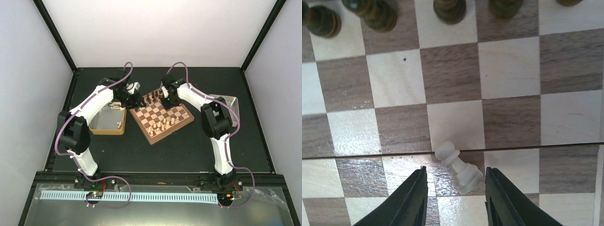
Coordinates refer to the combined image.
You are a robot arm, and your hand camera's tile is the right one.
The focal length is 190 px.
- How much distance separates the camera from the cream pawn at (459,167)?
- 3.9 in
- what in-plane offset gets the end effector aligned with the cream pawn at (459,167) in the wrist cam view
- 0.1 in to the right, 0.1 in up
